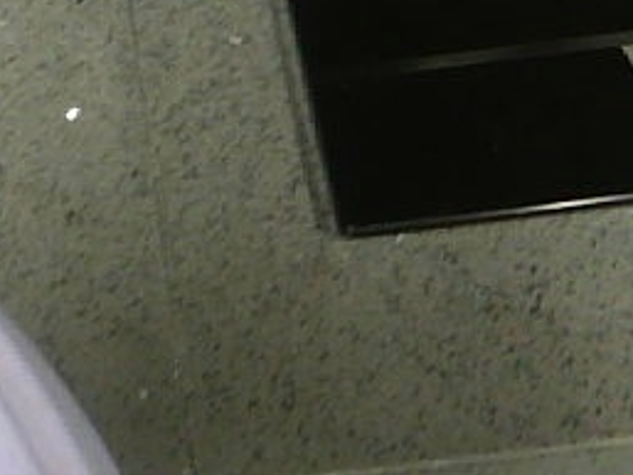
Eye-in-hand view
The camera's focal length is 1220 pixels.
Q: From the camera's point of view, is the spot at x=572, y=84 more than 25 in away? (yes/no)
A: no
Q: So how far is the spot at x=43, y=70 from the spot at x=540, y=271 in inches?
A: 7.6
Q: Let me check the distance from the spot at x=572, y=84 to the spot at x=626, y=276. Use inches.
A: 3.1
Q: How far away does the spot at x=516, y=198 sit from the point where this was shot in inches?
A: 16.5
